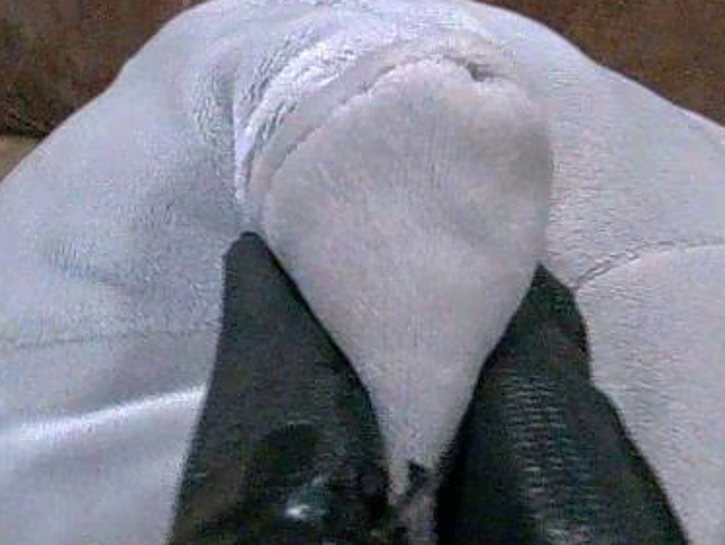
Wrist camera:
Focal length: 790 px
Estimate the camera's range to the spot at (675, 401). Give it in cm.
10
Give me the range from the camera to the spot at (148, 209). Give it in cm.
12
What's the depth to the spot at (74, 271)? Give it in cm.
12
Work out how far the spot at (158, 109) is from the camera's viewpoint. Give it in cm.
12
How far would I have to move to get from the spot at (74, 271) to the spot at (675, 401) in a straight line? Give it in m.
0.09
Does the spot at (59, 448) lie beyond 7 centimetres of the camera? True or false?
True.
